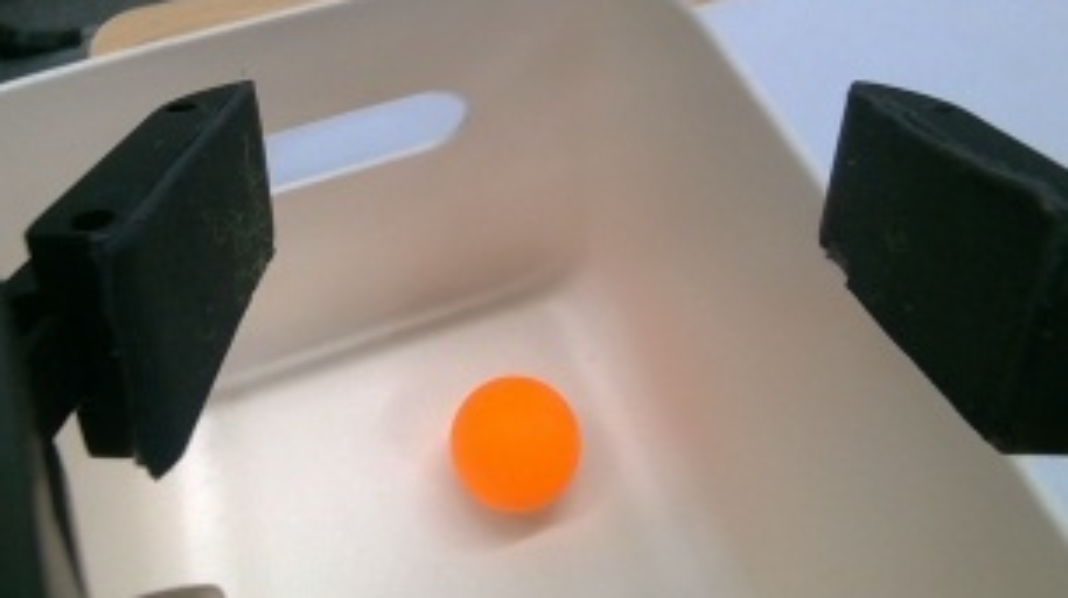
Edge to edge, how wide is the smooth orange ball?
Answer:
40 millimeters.
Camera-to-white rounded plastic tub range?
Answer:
266 millimeters.
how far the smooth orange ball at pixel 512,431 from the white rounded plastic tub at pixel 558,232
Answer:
69 millimeters.
